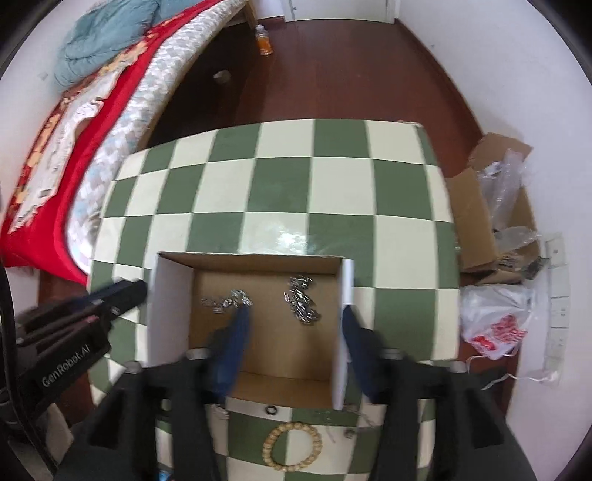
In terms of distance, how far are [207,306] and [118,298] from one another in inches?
5.43

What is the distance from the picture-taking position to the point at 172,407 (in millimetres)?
47

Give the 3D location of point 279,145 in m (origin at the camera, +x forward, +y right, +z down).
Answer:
(0.283, -0.020, -0.143)

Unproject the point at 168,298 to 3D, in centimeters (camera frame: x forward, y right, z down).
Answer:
(20.5, -12.9, 4.8)

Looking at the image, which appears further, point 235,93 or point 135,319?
point 235,93

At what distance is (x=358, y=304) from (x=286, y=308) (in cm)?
7.5

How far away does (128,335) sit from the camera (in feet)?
0.825

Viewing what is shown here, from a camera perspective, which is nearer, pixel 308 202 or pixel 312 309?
pixel 312 309

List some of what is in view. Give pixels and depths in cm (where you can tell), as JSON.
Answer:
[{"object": "red cover", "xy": [102, 134]}, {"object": "white plastic bag", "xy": [495, 313]}, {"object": "small ring", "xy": [270, 409]}, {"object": "open cardboard box", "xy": [170, 296], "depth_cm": 21.0}, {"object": "orange bottle", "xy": [262, 39]}, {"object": "green-and-cream checkered table", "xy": [282, 184], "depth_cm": 26.7}]

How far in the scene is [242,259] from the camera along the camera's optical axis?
19.3 cm

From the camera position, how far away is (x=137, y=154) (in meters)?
0.334

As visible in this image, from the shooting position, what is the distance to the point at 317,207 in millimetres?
254

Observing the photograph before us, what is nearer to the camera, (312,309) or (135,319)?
(312,309)

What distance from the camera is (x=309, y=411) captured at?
202 millimetres

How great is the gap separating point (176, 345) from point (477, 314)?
2.267 ft

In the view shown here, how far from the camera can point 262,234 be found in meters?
0.256

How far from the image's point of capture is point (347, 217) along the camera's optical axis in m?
0.246

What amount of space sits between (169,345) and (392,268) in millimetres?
250
